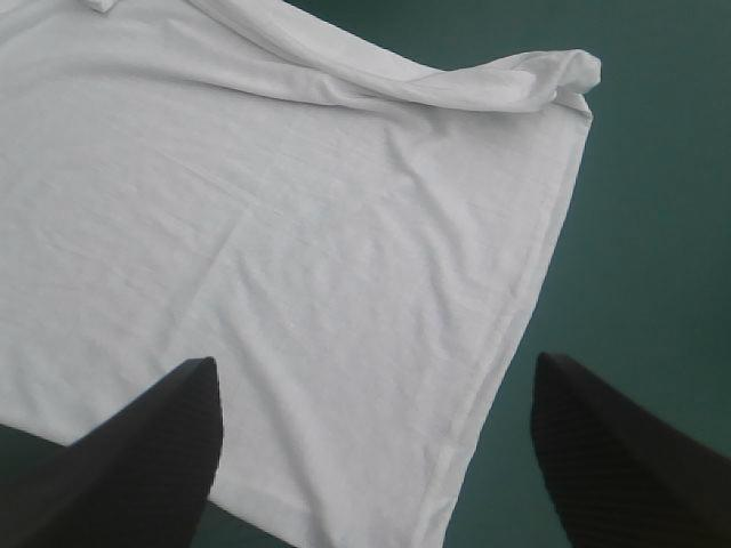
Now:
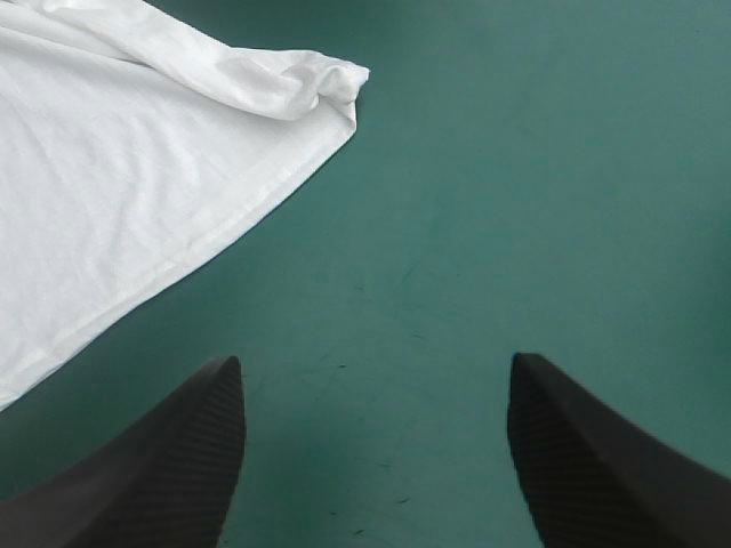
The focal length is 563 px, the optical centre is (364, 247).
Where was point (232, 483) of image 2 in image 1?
on the gripper
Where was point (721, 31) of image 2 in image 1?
out of view
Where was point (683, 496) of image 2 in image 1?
on the gripper
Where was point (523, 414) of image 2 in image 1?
on the gripper
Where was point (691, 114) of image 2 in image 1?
[704, 57]
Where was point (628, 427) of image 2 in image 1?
on the gripper
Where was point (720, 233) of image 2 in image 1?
out of view
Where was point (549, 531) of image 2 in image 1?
on the gripper
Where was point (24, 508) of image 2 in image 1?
on the gripper
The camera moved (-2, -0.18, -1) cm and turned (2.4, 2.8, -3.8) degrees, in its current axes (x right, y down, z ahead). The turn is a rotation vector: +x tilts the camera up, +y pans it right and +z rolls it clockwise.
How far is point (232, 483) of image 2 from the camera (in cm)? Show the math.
In image 1: it moves with the camera, so can't triangulate
Depth by eye ≈ 11.4 cm
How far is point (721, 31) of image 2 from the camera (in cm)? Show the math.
In image 1: out of view, so can't triangulate
Depth by eye ≈ 52.9 cm
